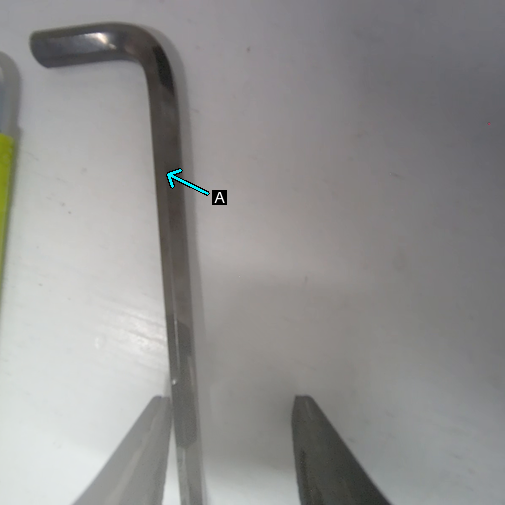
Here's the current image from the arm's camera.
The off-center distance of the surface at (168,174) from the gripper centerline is 2 centimetres left.
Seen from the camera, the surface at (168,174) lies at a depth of 9 centimetres.
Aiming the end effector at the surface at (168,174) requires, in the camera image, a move up.
